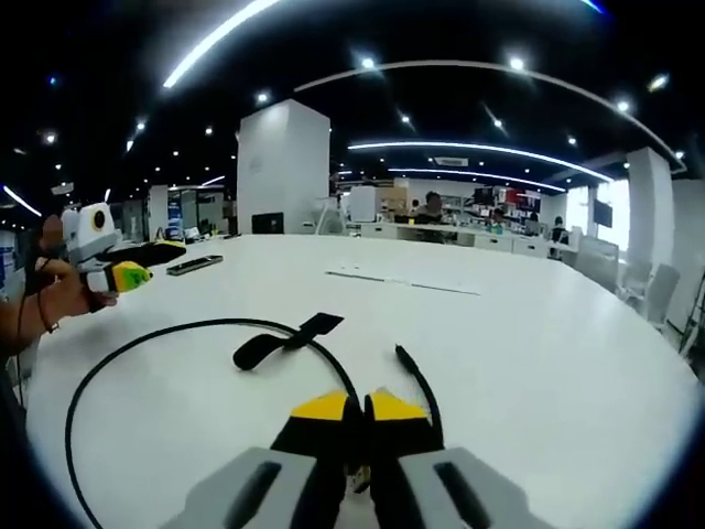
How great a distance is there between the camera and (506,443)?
0.312 ft

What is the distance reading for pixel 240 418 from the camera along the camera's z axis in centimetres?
12.2

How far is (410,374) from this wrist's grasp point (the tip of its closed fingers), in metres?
0.062

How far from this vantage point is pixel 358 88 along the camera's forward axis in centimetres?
253.8

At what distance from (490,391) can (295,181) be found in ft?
10.253

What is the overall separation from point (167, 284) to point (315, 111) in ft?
11.643

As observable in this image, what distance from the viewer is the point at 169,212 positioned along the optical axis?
4306 millimetres

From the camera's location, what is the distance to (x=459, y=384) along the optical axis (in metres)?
0.158

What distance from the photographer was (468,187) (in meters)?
5.058

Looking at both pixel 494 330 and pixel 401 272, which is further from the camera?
pixel 401 272

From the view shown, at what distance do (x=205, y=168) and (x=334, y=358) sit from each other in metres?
6.416

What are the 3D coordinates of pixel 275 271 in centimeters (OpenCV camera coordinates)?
(-17.0, -2.1, 47.7)

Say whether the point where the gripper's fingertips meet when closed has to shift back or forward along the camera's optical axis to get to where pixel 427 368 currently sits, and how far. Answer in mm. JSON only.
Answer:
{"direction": "forward", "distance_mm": 53}

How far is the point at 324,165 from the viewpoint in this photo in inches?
128.11

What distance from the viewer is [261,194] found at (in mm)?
2792

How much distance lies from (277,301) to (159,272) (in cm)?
47.4

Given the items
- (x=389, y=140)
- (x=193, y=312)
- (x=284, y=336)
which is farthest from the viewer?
(x=389, y=140)

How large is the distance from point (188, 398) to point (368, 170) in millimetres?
6341

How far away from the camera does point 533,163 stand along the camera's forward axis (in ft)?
13.032

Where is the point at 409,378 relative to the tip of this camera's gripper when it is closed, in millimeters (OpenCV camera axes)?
(32, 22, 42)

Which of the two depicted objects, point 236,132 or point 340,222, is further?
point 236,132

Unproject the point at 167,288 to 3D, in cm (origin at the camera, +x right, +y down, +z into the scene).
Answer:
(-38.6, 1.4, 36.4)

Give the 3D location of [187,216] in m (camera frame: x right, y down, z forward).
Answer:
(-4.376, -1.702, 4.730)

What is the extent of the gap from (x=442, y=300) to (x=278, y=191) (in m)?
2.860

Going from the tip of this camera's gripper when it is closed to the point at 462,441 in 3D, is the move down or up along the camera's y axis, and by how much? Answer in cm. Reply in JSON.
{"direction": "down", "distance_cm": 4.3}

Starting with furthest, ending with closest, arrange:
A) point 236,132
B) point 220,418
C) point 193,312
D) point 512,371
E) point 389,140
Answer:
point 389,140 > point 236,132 > point 193,312 > point 512,371 > point 220,418

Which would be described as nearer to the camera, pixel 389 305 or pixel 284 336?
pixel 284 336
